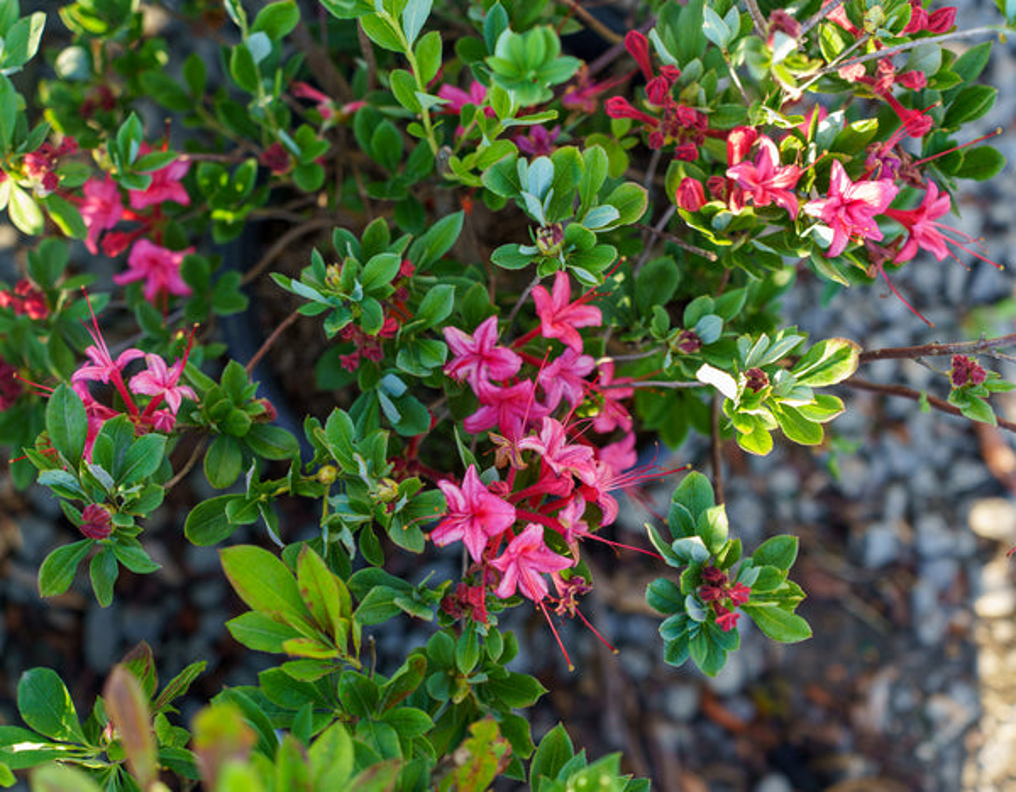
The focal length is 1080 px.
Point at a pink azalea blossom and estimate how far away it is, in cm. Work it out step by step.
Pixel: (852, 207)
Opposite edges: (828, 225), (888, 180)
Apparent size = √((888 - 828)² + (225 - 180)²) = 75 px
Real size ≈ 2.8 cm
Distance from the camera = focal length × real size / apparent size = 1080 × 2.8 / 75 = 40.3 cm
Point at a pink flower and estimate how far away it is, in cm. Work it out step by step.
Pixel: (473, 515)
Opposite edges: (473, 559), (474, 466)
Apparent size = √((474 - 473)² + (559 - 466)²) = 93 px
Real size ≈ 3.5 cm
Distance from the camera = focal length × real size / apparent size = 1080 × 3.5 / 93 = 40.6 cm
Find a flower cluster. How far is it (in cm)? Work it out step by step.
Pixel: (129, 390)
Opposite edges: (71, 374), (195, 400)
Apparent size = √((195 - 71)² + (400 - 374)²) = 127 px
Real size ≈ 5.0 cm
Distance from the camera = focal length × real size / apparent size = 1080 × 5.0 / 127 = 42.5 cm
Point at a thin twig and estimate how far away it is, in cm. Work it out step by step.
Pixel: (922, 43)
Opposite edges: (820, 71), (1003, 29)
Apparent size = √((1003 - 820)² + (71 - 29)²) = 188 px
Real size ≈ 6.8 cm
Distance from the camera = focal length × real size / apparent size = 1080 × 6.8 / 188 = 39.1 cm
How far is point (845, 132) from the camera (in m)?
0.424
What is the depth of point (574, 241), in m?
0.415
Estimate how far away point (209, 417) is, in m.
0.444
